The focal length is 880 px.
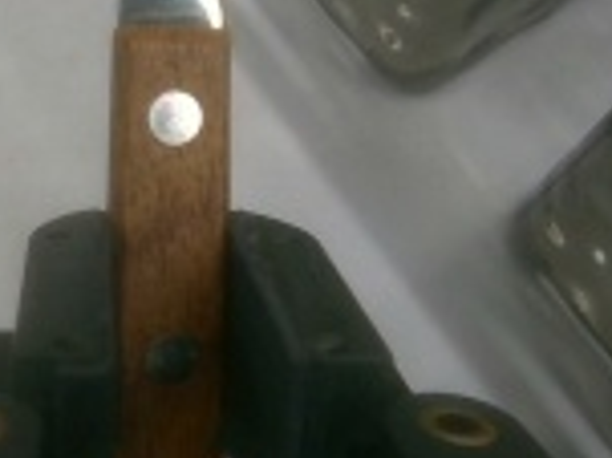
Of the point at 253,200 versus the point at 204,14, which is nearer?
the point at 204,14

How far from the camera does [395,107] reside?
0.675 ft

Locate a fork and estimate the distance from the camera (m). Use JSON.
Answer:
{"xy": [164, 269], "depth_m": 0.085}

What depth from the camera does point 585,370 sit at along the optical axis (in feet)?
0.64

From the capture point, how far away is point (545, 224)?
0.616ft

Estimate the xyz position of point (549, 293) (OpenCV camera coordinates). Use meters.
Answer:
(0.048, 0.013, 0.197)

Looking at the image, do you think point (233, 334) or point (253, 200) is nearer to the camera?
point (233, 334)

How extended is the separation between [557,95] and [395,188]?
4.1cm

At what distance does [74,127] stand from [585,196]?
0.346 ft

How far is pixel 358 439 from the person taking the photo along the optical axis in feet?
0.24

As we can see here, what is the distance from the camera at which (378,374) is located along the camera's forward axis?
0.241 feet

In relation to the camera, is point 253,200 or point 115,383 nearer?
point 115,383

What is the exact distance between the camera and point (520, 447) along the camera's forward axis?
2.83 inches

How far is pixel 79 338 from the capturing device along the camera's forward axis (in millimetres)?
71

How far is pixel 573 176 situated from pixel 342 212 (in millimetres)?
48

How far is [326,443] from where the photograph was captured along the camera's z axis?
0.07 meters

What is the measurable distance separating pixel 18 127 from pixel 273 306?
139mm

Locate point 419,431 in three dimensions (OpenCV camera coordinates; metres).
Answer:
(0.008, 0.015, 0.071)
